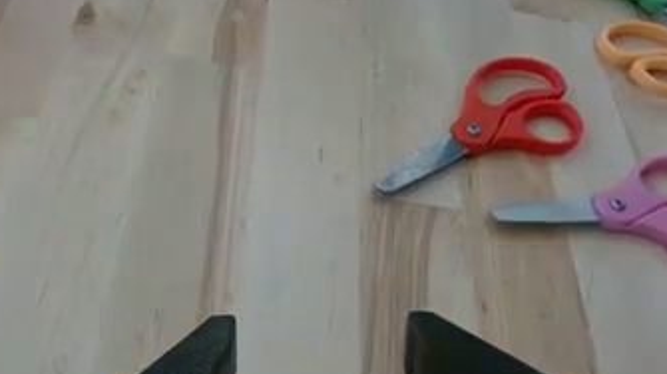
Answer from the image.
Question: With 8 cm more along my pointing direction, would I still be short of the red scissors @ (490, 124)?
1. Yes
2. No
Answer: 1

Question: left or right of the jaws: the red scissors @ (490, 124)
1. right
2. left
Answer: 1

